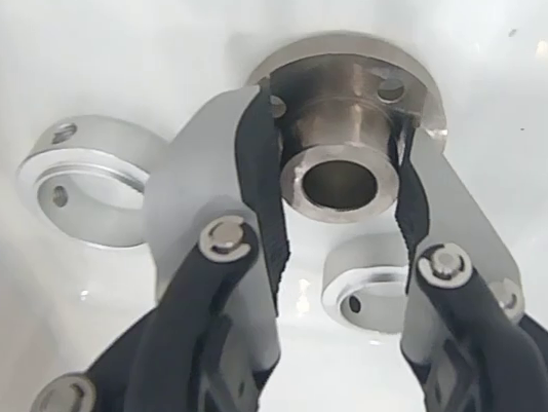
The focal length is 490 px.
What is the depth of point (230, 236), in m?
0.086
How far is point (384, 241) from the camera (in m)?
0.169
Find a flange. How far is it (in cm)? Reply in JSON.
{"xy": [344, 97], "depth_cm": 12.4}
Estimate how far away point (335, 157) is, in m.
0.122
